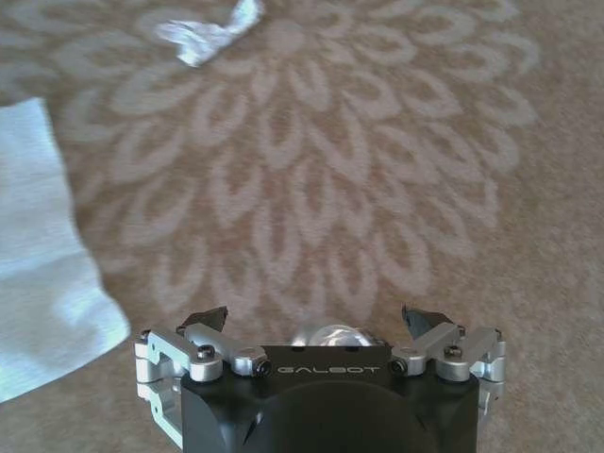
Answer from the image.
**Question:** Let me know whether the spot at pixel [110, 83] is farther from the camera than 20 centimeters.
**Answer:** Yep

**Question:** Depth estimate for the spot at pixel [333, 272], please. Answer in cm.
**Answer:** Roughly 28.2 centimeters

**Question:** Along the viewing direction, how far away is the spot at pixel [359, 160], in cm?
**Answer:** Roughly 29.7 centimeters

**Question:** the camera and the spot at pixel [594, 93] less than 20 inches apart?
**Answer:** Yep

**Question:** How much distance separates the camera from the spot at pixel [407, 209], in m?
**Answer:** Roughly 0.298 meters

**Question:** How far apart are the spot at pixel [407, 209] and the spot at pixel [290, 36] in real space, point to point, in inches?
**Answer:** Roughly 6.7 inches

